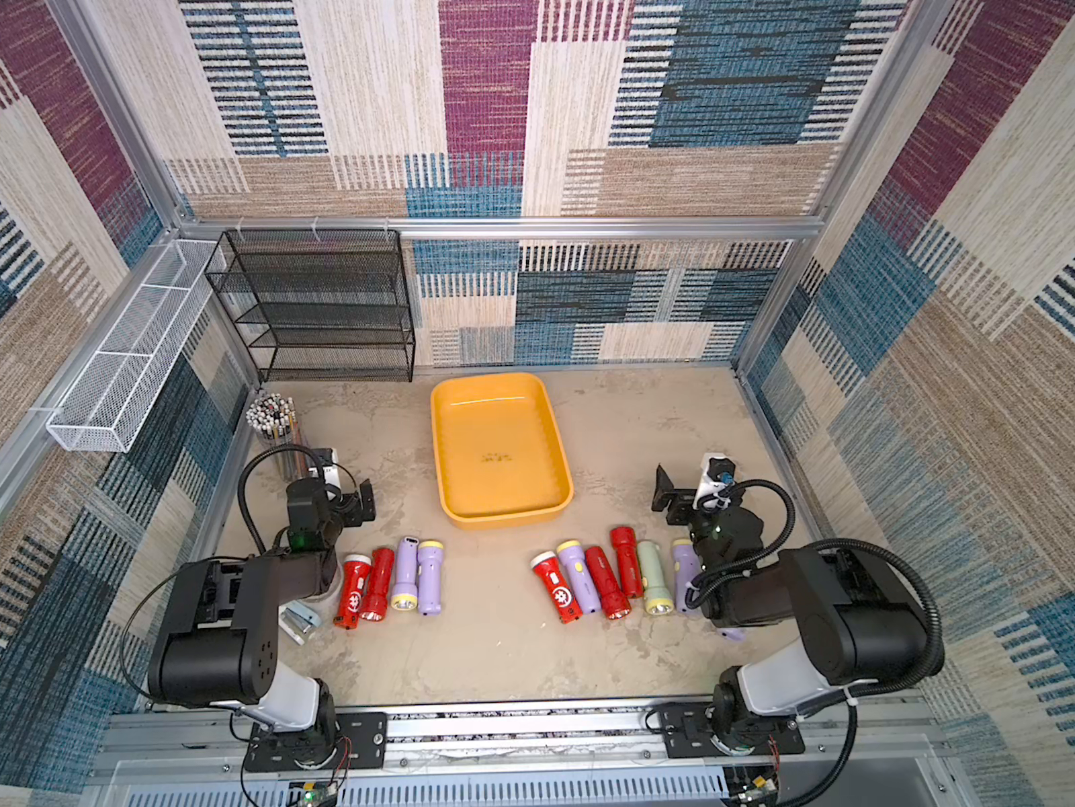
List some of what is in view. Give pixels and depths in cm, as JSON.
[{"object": "black mesh shelf rack", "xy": [311, 306], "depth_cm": 111.7}]
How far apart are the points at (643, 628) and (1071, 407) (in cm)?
60.0
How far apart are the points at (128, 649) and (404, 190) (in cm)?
89.9
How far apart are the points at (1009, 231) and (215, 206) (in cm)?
118.8
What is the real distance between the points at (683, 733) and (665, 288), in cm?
83.0
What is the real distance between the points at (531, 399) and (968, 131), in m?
0.774
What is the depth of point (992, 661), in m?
0.670
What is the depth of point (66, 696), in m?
0.699
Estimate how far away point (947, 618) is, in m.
0.731
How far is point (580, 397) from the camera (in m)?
1.180
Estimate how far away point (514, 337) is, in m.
1.205
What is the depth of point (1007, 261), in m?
0.631
